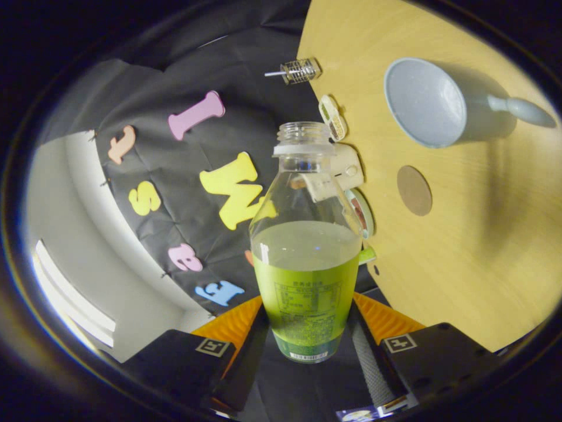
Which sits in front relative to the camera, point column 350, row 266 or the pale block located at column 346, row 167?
point column 350, row 266
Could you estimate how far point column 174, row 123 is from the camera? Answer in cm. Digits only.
67.7
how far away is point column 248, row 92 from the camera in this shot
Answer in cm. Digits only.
61.5
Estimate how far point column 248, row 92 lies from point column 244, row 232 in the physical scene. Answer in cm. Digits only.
73.5
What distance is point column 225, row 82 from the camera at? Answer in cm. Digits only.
58.9
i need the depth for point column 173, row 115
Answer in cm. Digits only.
65.6
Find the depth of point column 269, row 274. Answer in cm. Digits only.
8.6
